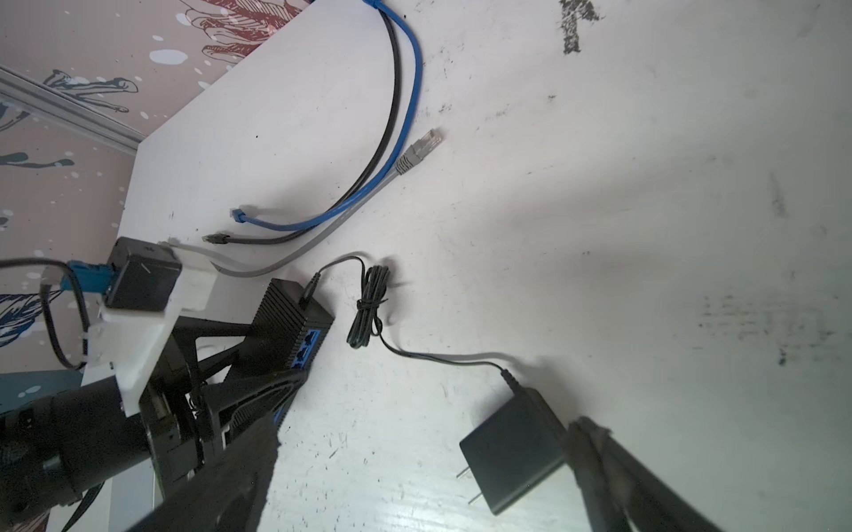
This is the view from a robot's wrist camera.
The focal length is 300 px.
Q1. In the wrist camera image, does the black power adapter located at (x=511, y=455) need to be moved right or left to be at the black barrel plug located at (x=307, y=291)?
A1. Left.

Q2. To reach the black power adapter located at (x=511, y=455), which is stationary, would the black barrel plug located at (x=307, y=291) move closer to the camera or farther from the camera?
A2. Closer.

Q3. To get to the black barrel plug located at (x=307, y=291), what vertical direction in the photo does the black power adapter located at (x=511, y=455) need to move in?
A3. Up.

